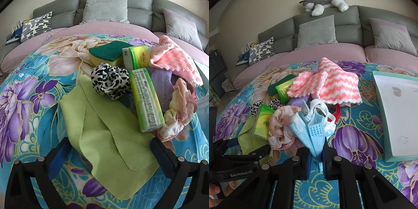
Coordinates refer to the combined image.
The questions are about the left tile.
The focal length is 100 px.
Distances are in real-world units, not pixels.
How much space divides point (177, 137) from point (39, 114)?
0.670 ft

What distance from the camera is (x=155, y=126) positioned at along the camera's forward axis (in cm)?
7.9

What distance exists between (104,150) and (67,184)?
62 mm

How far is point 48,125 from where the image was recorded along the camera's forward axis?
11.9 cm

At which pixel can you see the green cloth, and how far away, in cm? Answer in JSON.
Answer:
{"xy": [104, 128], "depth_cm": 11.1}

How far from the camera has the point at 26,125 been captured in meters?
0.118

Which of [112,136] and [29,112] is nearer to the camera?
[112,136]

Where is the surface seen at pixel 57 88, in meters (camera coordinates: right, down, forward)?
(-0.081, -0.028, 0.158)

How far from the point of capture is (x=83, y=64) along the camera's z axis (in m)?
0.202

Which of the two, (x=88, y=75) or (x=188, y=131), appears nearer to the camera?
(x=188, y=131)

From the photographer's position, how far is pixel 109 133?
108 millimetres

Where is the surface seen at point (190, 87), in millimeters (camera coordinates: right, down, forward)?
(180, -41, 146)

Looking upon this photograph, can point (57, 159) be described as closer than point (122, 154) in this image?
Yes

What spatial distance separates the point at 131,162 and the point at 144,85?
3.27 inches

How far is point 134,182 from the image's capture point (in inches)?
3.05

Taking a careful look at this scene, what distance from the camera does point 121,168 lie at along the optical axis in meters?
0.088

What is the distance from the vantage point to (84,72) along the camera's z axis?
7.27 inches

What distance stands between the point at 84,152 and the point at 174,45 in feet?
0.864
